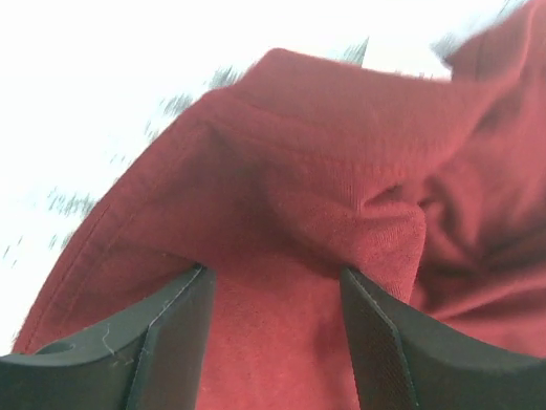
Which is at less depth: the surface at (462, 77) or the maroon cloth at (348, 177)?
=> The maroon cloth at (348, 177).
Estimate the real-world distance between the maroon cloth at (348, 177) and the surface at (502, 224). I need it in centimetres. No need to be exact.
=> Around 11 centimetres.
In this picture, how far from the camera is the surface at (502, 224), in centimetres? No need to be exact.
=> Around 20 centimetres.
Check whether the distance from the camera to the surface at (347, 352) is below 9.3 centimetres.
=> No.
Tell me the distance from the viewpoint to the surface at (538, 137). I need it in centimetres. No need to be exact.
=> Around 18 centimetres.
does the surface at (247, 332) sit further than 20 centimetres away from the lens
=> No.
